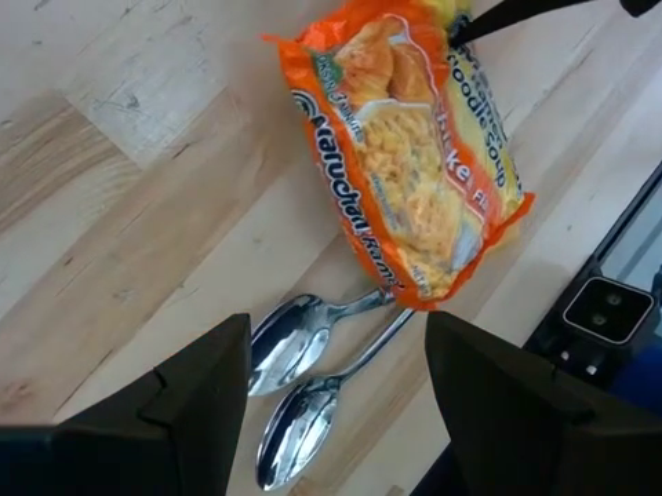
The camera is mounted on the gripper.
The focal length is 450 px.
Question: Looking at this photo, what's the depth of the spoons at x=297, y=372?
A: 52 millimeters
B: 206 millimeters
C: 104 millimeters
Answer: B

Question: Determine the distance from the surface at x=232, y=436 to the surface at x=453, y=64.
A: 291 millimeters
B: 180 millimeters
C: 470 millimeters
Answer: B

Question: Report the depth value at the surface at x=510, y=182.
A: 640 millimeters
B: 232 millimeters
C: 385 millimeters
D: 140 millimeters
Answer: B

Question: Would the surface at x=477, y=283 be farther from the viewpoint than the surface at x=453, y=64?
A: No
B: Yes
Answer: B

